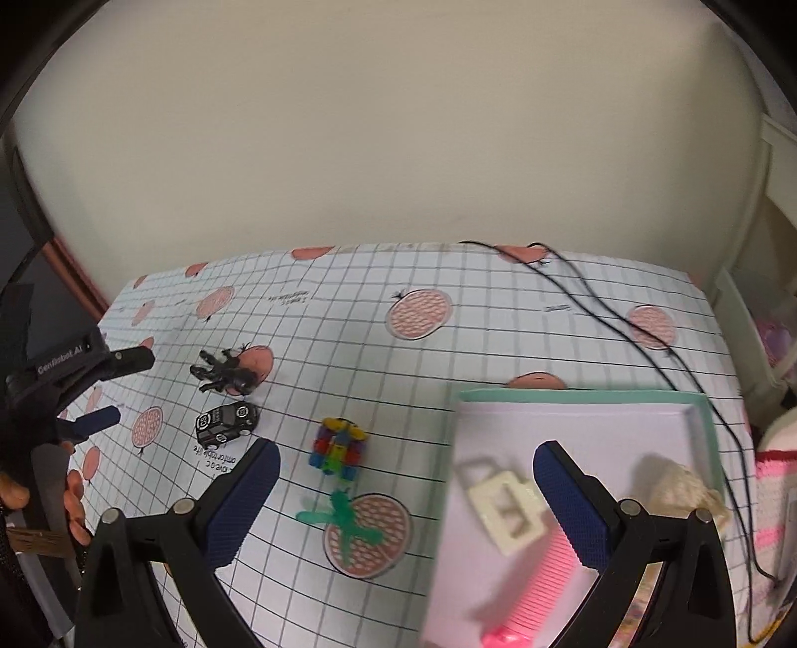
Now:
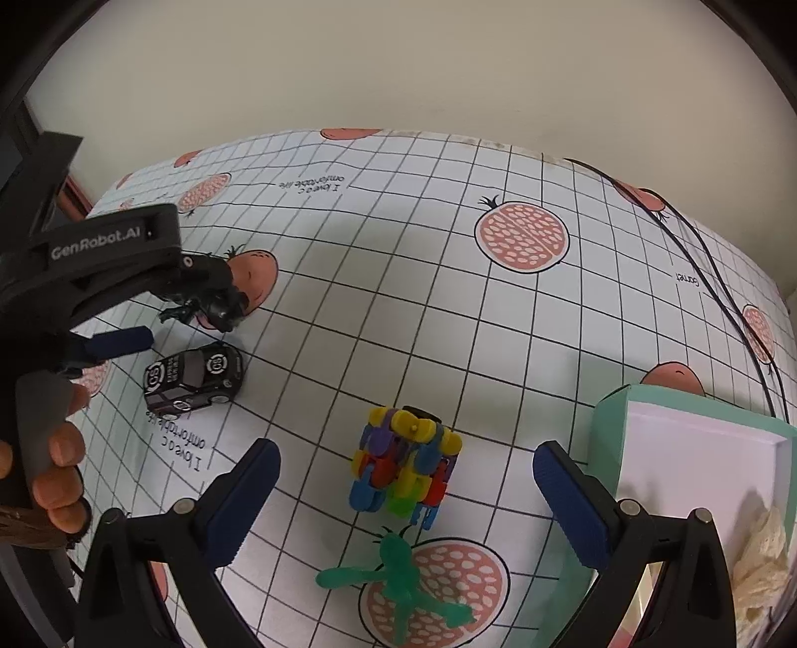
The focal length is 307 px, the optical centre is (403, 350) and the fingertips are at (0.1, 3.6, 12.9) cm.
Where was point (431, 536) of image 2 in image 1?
[360, 492]
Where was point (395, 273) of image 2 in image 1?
[339, 353]
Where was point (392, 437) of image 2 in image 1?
[325, 429]
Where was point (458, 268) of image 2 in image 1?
[374, 344]
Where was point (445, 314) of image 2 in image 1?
[366, 372]
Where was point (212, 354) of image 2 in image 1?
[239, 407]
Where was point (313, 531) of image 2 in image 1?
[296, 498]
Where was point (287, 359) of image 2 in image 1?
[282, 407]
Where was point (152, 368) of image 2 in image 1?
[201, 416]
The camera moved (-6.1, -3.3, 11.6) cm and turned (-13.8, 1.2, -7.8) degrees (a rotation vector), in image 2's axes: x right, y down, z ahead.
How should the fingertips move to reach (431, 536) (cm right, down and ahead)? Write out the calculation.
Match in image 1: (360, 492)
Lens distortion: large, but it has little effect on this depth
Without the rotation = (360, 492) rotated by (13.8, -1.2, 7.8) degrees = (344, 403)
Disparity in y = 403 − 536 = -133 px
Pixels from centre = 403 − 350 = 53 px
Depth = (focal length × move down − pixels from centre × move ahead) ÷ disparity = (307 × (-3.3) − 53 × 11.6) ÷ (-133) = (-1013.1 − 614.8) ÷ (-133) = -1627.9 ÷ (-133) = 12.2 cm
Right of the camera ≈ 1.3 cm
Down from the camera ≈ 8.5 cm
Offset = (right, down, depth) − fingertips = (1.3, 8.5, 12.2) − (0.1, 3.6, 12.9) = (1.2, 4.9, -0.7) cm
Between the fingers? no
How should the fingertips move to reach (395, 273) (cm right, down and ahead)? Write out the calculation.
Match in image 1: (339, 353)
Lens distortion: small
Without the rotation = (339, 353) rotated by (13.8, -1.2, 7.8) degrees = (336, 268)
Disparity in x = 336 − 395 = -59 px
Pixels from centre = 336 − 403 = -67 px
Depth = (focal length × move right − pixels from centre × move ahead) ÷ disparity = (307 × (-6.1) − (-67) × 11.6) ÷ (-59) = (-1872.7 − (-777.2)) ÷ (-59) = -1095.5 ÷ (-59) = 18.6 cm
Right of the camera = (x − centre x) × depth ÷ focal length = (395 − 403) × 18.6 ÷ 307 = -0.5 cm
Down from the camera = (y − centre y) × depth ÷ focal length = (273 − 350) × 18.6 ÷ 307 = -4.7 cm
Offset = (right, down, depth) − fingertips = (-0.5, -4.7, 18.6) − (0.1, 3.6, 12.9) = (-0.6, -8.3, 5.7) cm
Between the fingers? no
